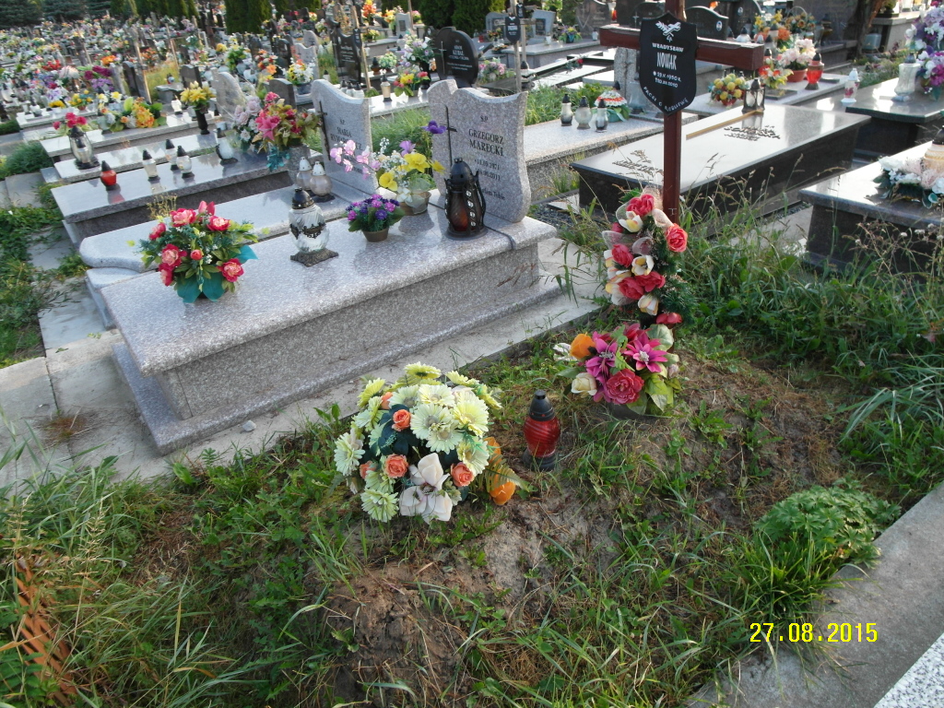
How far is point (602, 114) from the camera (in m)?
4.924
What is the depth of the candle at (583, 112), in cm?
482.5
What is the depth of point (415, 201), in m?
3.552
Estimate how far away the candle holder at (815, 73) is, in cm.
563.5
